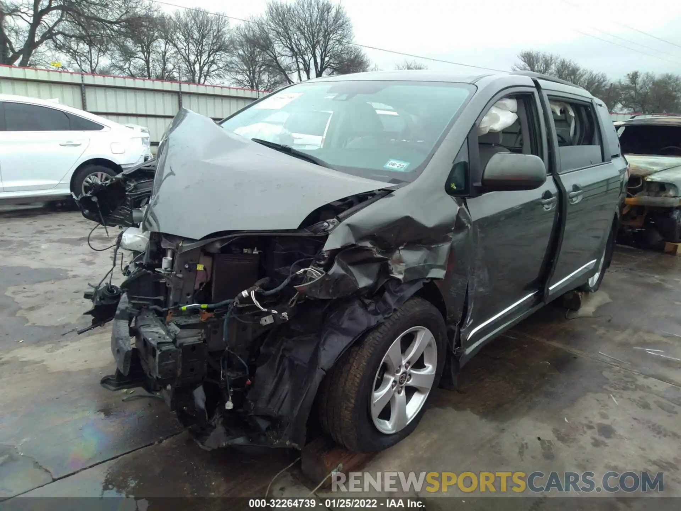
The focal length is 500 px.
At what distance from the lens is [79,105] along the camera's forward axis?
14516 millimetres

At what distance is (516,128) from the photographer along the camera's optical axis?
10.5 feet

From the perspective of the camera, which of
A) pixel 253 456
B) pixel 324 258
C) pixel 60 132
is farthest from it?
pixel 60 132

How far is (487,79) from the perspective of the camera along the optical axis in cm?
295

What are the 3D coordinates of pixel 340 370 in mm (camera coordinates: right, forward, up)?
(1, 2189, -502)

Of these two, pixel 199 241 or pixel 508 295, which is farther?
pixel 508 295

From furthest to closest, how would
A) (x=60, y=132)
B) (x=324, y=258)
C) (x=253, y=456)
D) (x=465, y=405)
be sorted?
(x=60, y=132) → (x=465, y=405) → (x=253, y=456) → (x=324, y=258)

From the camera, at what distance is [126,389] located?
8.63ft

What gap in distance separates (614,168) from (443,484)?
10.8 ft

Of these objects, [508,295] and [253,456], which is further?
[508,295]

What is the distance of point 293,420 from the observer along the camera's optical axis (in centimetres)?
207

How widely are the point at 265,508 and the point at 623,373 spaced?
8.77 feet

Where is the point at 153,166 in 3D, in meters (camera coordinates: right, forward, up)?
(-1.22, 3.26, 0.58)

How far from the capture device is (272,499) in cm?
222

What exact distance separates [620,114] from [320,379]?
32870 millimetres

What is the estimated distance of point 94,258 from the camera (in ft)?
18.0

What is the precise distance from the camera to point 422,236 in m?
2.29

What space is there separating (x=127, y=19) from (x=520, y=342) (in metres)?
28.4

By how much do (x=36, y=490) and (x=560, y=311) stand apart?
4171 millimetres

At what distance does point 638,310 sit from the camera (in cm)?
475

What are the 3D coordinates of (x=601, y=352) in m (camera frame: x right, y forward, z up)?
(1.99, 3.82, -0.74)

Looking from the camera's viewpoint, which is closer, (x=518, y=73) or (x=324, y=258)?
(x=324, y=258)

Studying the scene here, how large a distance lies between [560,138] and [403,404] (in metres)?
2.26
